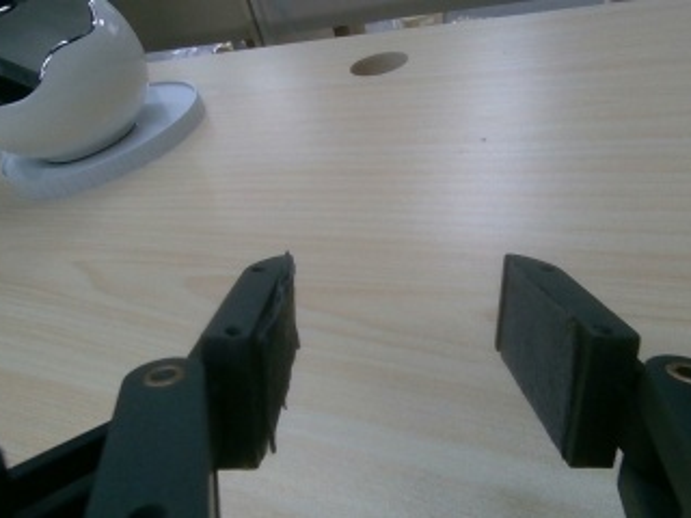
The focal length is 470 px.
Q1. how far away is the spot at (x=106, y=262) from the camera in this shot
I need it in meters. No need to be exact.
A1. 0.27 m

Q2. How far does the camera sit from the spot at (x=432, y=311)? I need it in meters. No need to be exact.
A2. 0.19 m

Q3. Does the spot at (x=495, y=355) or the spot at (x=687, y=130) sit farther from the camera?
A3. the spot at (x=687, y=130)

Q4. how much farther is the spot at (x=74, y=242) compared to the spot at (x=679, y=180)
I need it in meters. No need to be exact.
A4. 0.08 m

